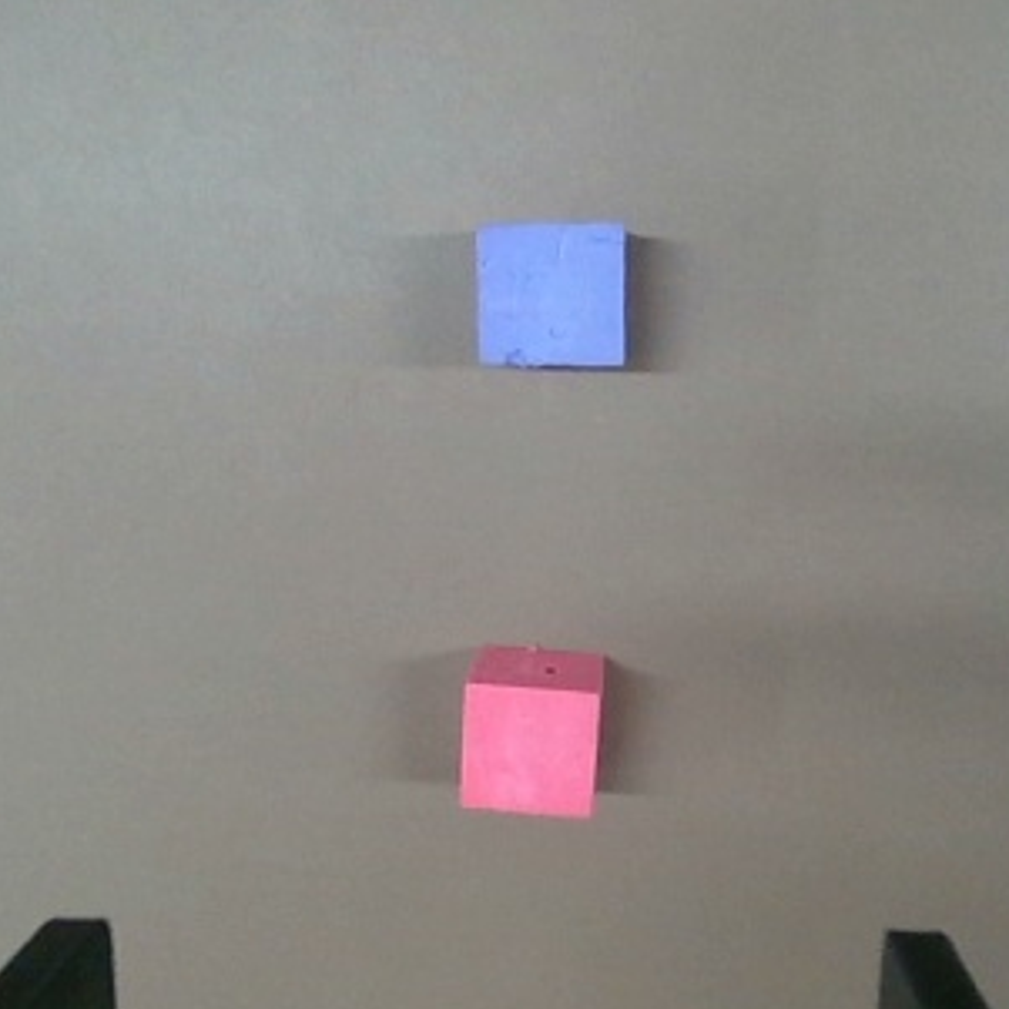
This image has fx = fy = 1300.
[request] From this photo, how wide is the block seen at [527, 759]? (in millimeters) Number only.
[reply] 60
[request] Depth of the block seen at [527, 759] from the viewer? (in millimeters) Number only.
[reply] 581
